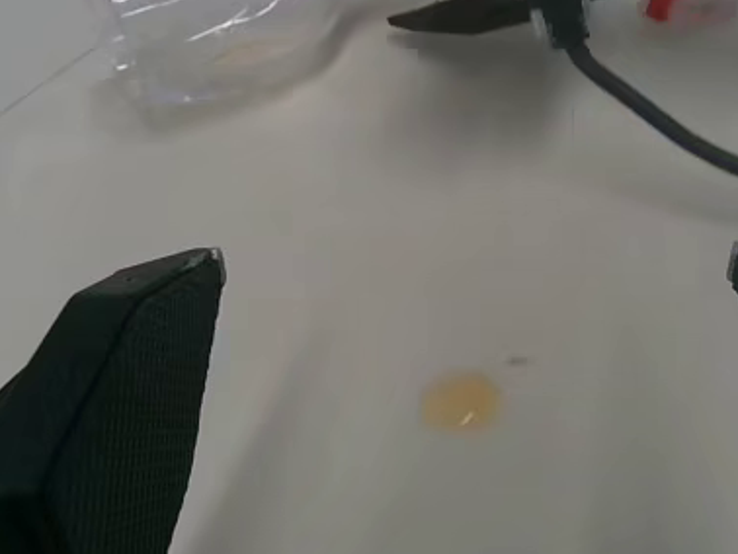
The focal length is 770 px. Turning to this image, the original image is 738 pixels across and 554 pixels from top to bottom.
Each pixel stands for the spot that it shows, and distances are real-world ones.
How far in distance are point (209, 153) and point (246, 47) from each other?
0.040 metres

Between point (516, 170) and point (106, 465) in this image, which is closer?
point (106, 465)

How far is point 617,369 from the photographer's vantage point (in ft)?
0.617

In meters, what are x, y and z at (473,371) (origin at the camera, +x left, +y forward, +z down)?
(-0.026, 0.194, 0.024)

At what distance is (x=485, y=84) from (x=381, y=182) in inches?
2.61

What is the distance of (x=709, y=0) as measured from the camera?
297mm

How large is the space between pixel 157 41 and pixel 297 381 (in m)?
0.131

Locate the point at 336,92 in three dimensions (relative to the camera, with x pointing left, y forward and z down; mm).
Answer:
(12, 297, -72)

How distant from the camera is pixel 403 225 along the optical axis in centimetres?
23.6

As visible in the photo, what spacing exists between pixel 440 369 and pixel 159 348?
121mm

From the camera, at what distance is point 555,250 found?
21.9cm

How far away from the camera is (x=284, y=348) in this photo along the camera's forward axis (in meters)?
0.205

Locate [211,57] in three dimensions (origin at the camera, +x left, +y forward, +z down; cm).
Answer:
(5.4, 26.3, -7.6)

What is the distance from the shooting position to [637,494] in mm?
164

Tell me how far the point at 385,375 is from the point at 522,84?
141 mm

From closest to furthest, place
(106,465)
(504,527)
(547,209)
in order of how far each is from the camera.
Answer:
(106,465)
(504,527)
(547,209)

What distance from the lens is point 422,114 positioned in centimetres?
27.9

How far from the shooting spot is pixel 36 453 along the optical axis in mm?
63

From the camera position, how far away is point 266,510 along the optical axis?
0.563 feet

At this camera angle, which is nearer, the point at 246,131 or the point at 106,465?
the point at 106,465

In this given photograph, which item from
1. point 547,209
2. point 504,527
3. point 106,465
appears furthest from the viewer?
point 547,209

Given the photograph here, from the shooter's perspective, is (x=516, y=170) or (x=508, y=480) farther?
(x=516, y=170)

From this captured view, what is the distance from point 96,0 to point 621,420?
20.7cm
